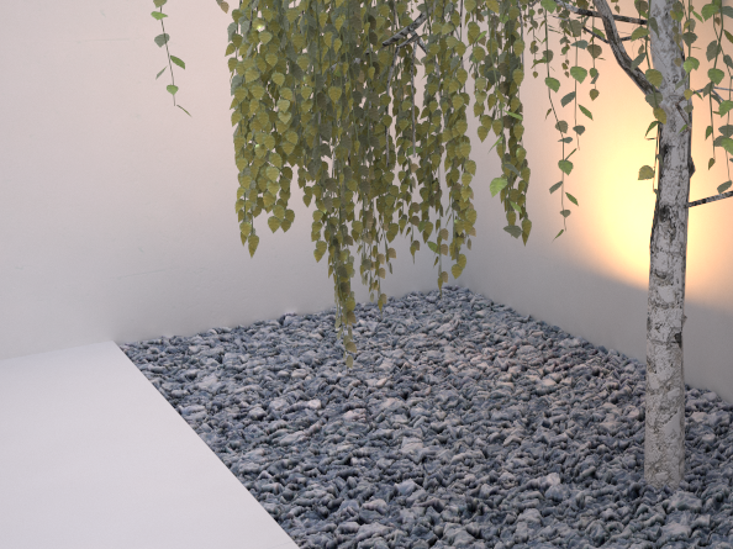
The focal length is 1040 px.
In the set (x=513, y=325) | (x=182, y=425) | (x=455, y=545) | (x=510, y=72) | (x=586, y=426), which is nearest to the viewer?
(x=510, y=72)

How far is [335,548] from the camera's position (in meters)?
2.65

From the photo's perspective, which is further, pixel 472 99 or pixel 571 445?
pixel 472 99

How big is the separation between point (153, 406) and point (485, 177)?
5.60ft

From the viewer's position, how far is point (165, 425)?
139 inches

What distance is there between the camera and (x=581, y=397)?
3.42 metres

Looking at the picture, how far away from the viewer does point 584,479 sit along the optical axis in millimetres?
2819

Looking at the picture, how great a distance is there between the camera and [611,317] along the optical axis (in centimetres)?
385

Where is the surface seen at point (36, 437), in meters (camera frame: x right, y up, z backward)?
(-0.95, -0.50, -3.56)

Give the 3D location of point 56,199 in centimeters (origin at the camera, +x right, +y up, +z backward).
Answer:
(-109, 26, -439)

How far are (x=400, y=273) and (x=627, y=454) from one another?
2181 mm

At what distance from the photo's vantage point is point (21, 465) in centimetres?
334

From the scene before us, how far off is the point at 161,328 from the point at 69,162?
716mm

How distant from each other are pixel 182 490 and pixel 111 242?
1693 millimetres

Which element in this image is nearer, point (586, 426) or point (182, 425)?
point (586, 426)

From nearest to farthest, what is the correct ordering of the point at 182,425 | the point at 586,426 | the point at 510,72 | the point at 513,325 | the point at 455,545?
1. the point at 510,72
2. the point at 455,545
3. the point at 586,426
4. the point at 182,425
5. the point at 513,325

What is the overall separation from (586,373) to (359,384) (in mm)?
799

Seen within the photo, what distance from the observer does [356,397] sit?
368cm

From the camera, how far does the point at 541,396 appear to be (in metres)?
3.46

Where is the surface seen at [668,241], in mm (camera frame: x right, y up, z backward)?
(732, 93, -2551)

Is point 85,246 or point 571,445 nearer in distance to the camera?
point 571,445

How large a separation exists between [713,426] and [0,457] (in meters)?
2.09

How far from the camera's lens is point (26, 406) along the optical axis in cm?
386
